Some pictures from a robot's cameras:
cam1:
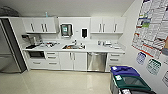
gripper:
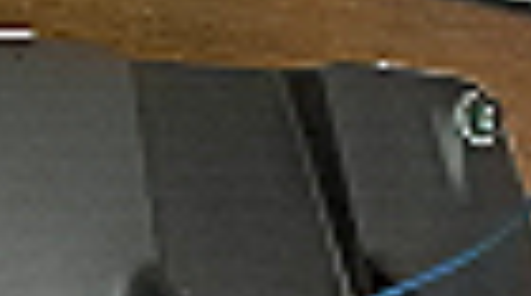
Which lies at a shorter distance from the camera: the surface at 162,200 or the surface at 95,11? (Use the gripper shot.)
The surface at 162,200
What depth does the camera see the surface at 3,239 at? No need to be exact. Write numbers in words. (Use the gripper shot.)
Forty-five centimetres
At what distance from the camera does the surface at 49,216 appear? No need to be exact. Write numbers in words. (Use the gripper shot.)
Forty-seven centimetres
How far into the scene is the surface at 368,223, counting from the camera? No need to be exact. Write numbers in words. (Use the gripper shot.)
Sixty-two centimetres
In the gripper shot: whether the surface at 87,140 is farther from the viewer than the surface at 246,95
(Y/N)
N
